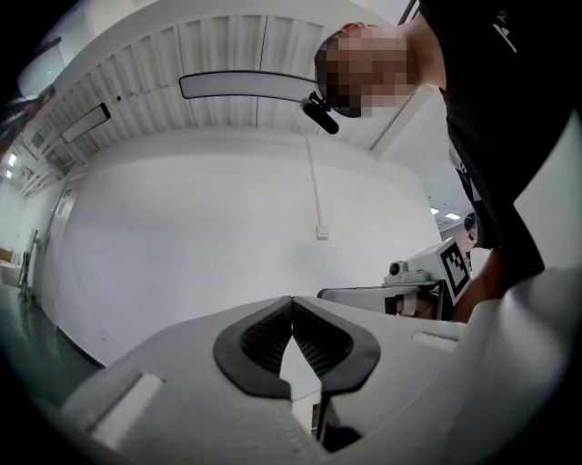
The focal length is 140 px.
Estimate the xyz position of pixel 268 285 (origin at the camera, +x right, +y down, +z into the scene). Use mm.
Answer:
(-135, 346, 821)

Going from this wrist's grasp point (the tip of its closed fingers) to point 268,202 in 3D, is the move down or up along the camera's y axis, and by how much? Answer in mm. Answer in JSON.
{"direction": "up", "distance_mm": 271}

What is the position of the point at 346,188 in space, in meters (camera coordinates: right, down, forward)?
(0.535, -0.406, 1.232)

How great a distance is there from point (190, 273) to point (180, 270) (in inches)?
3.12

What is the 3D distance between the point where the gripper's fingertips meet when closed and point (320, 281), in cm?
85.9

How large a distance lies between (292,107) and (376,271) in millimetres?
1780

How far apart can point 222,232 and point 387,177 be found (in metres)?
1.955

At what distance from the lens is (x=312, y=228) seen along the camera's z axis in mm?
1013

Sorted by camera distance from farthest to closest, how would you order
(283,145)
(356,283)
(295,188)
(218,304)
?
(283,145) → (295,188) → (356,283) → (218,304)

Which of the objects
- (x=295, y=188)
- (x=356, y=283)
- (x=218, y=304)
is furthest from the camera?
(x=295, y=188)

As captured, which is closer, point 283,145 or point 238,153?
point 238,153

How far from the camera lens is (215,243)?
0.841 meters

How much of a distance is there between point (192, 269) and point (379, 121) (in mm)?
2391

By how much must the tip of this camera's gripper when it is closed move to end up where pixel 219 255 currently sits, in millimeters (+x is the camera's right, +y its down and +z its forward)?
(-464, 109, 712)

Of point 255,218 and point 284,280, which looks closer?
point 284,280

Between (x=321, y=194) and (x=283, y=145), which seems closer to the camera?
(x=321, y=194)

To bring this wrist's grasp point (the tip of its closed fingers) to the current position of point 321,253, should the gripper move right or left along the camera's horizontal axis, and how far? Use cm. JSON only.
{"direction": "right", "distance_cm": 21.5}

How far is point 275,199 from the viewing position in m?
1.038

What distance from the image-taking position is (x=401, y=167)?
1.713 m

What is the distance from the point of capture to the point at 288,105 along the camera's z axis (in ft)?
3.726

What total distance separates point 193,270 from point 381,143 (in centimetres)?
245.3

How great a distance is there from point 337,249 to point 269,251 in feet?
1.658

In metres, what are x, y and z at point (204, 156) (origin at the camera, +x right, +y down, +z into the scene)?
(-0.801, -0.691, 1.064)

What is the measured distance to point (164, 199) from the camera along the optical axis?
0.862 m

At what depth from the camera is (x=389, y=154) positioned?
64.15 inches

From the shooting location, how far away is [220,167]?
105.0cm

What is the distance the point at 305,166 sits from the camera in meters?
1.221
